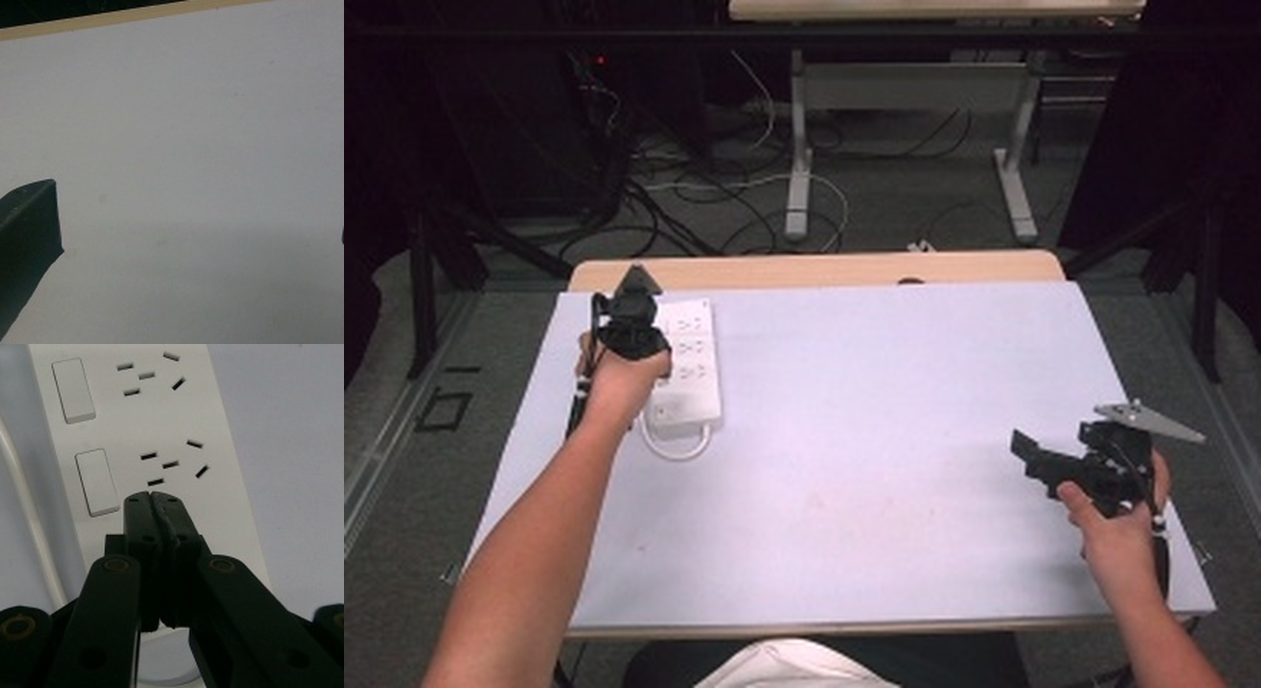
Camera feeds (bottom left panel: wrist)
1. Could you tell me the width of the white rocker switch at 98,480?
1.4 cm
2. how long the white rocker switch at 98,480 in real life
2.9 cm
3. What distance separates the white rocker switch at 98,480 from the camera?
14.0 cm
